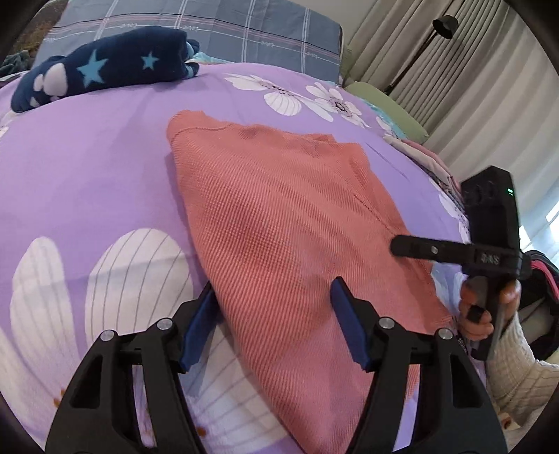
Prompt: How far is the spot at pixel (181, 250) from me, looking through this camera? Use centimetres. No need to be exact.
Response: Roughly 11 cm from the viewpoint.

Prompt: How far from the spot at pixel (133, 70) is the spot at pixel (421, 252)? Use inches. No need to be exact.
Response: Roughly 15 in.

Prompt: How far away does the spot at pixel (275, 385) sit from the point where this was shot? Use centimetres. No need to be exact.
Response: That's 8 cm.

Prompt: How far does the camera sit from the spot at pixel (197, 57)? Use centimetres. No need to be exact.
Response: Roughly 55 cm from the viewpoint.

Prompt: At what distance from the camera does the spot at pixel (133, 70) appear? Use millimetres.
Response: That's 175 mm.

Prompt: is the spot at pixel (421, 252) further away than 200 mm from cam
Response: no

